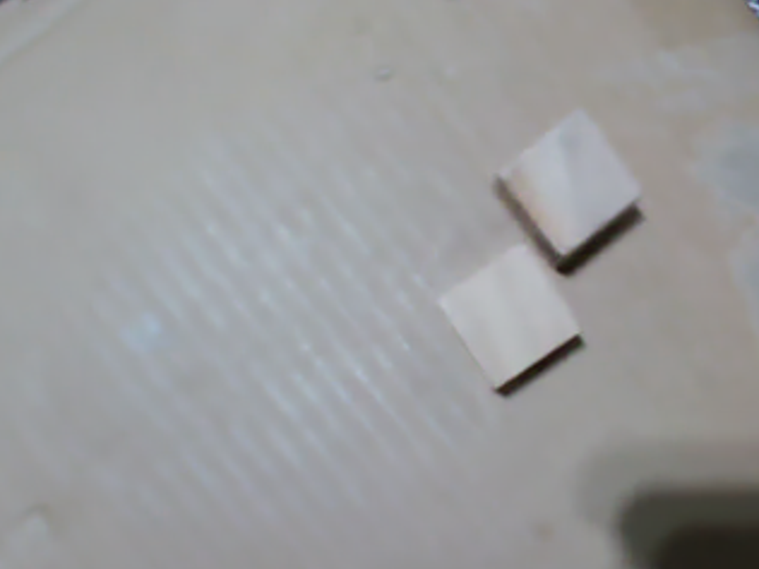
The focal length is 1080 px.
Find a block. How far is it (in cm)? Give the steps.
Position in the image: (510, 313)
Edges: (481, 269), (541, 358)
Apparent size = sqrt((541 - 481)^2 + (358 - 269)^2) = 107 px
Physical size: about 3.0 cm
Distance = focal length * physical size / apparent size = 1080 * 3.0 / 107 = 30.3 cm
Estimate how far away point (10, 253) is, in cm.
32.3
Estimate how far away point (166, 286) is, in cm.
32.5
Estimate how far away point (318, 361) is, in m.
0.327
